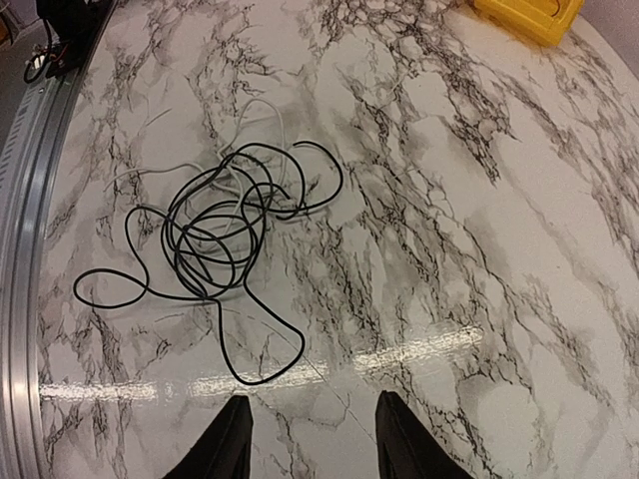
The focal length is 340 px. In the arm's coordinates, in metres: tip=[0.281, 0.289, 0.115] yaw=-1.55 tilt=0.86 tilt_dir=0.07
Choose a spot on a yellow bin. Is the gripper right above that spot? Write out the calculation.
Yellow bin: at (542, 20)
Where the gripper would land: (324, 394)
Gap right in the image ≈ 0.246 m
Gap up in the image ≈ 0.324 m
Image right, in the arm's axes = (cos(yaw), sin(yaw)) = (cos(-1.55), sin(-1.55)) = (0.021, -1.000)
Image up, in the arm's axes = (-sin(yaw), cos(yaw)) = (1.000, 0.021)
Move = gap right * image right + gap up * image up = 0.246 * (0.021, -1.000) + 0.324 * (1.000, 0.021) = (0.329, -0.239) m
Goal = tip + move = (0.281, 0.289) + (0.329, -0.239) = (0.610, 0.050) m
Length of the move = sqrt(0.329^2 + (-0.239)^2) = 0.407 m
Lined up (within 0.02 m)? 0.407 >= 0.02, so no
